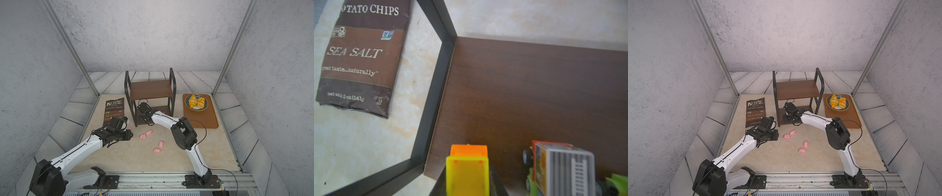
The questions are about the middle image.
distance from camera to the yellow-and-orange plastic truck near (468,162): 0.072 m
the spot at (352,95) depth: 0.192 m
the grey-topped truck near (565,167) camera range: 0.071 m
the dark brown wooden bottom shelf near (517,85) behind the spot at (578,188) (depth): 0.052 m
